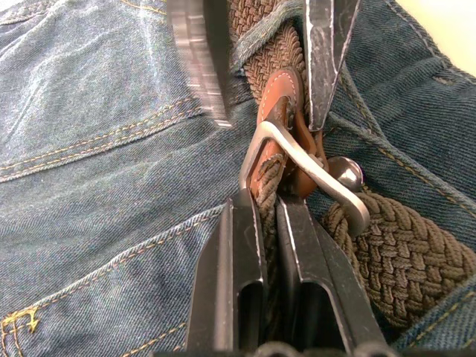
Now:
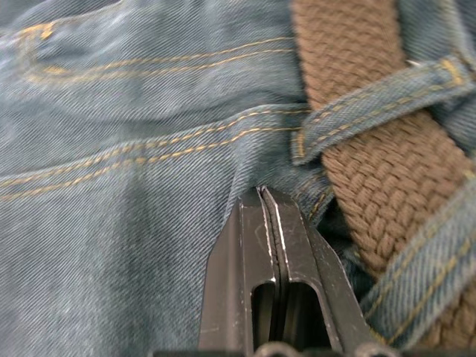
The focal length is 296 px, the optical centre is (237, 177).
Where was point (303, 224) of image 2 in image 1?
on the gripper
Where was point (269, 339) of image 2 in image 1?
on the gripper
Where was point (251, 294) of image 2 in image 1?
on the gripper
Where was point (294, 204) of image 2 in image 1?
on the gripper
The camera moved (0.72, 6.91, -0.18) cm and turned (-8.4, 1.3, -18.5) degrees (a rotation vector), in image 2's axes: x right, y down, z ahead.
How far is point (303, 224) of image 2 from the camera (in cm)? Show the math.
In image 1: it moves with the camera, so can't triangulate
Estimated depth ~ 7.0 cm
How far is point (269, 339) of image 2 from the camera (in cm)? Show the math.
In image 1: it moves with the camera, so can't triangulate
Estimated depth ~ 6.3 cm
